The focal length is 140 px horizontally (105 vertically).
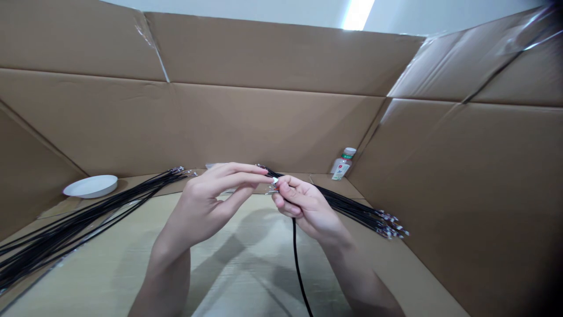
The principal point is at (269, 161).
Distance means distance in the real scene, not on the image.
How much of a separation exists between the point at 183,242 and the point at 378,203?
1.988ft

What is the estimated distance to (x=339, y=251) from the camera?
0.19 metres

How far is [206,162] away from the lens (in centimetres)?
63.1

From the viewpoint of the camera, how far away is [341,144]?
597mm

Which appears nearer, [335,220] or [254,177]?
[254,177]

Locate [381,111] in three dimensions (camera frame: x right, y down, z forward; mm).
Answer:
(400, -237, 495)

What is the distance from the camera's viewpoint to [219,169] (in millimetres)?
162

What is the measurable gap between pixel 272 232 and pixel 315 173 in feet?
1.38

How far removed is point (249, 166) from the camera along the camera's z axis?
0.18 m

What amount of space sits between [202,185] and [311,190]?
0.15 meters

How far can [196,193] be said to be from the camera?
13.2 cm

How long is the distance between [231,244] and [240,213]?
0.11 metres

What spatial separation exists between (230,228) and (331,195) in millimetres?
382

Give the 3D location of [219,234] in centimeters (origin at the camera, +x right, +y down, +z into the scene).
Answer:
(-13.7, 27.0, 38.5)

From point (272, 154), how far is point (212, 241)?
0.45 m

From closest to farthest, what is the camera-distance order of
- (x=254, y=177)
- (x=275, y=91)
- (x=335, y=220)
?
(x=254, y=177) → (x=335, y=220) → (x=275, y=91)

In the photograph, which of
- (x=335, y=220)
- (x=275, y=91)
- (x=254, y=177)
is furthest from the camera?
(x=275, y=91)

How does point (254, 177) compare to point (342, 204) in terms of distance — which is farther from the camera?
point (342, 204)

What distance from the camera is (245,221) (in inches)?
16.58

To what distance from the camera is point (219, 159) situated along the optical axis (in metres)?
0.64

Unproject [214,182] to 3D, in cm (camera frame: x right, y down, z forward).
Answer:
(-5.4, 2.8, 13.7)

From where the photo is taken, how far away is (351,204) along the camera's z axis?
489 millimetres
